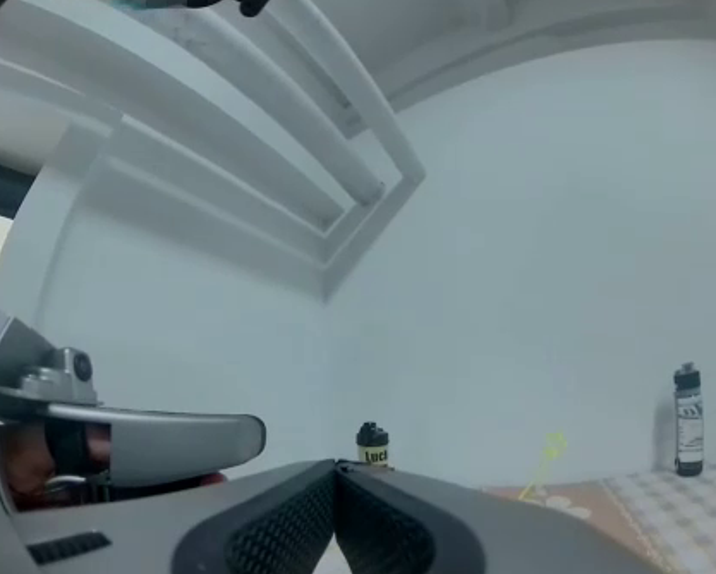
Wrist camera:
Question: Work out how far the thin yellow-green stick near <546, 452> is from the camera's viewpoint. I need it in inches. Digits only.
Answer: 21.0

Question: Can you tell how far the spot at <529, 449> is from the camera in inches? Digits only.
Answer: 22.0

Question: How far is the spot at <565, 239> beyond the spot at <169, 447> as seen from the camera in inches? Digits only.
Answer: 24.4

